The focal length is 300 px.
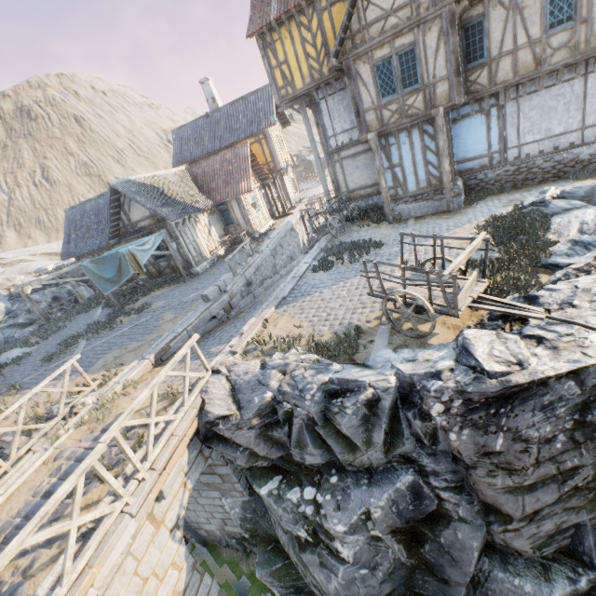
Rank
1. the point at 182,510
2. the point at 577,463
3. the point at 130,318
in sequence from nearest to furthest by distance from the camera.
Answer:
1. the point at 577,463
2. the point at 182,510
3. the point at 130,318

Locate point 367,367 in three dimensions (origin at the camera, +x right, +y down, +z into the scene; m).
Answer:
(1.43, 1.43, 6.16)

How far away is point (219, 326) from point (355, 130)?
12019mm

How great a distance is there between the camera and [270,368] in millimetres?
6637

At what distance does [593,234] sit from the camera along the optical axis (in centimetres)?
762

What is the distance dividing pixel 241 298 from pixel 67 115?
97617 mm

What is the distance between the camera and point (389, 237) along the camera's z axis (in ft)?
42.4

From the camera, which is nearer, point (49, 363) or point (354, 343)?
point (354, 343)

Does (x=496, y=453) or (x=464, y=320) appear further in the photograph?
(x=464, y=320)

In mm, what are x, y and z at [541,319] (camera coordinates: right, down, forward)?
(4204, 378, 5145)

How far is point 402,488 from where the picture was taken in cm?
566

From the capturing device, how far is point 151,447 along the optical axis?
5.52m

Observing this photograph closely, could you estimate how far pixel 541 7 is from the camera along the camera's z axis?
32.9 ft

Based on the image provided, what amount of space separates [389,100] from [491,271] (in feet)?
28.6

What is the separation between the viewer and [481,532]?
18.4 ft

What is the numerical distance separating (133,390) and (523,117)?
57.0 ft

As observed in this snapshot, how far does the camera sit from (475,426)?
491 centimetres

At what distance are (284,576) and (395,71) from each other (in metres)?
17.1

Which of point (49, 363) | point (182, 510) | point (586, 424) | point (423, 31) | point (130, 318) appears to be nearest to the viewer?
point (586, 424)

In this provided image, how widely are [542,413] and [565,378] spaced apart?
630 millimetres

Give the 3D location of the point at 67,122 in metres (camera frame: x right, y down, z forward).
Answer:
(-59.36, -45.21, 76.75)

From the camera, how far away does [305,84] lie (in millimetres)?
14664

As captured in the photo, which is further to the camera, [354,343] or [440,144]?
[440,144]
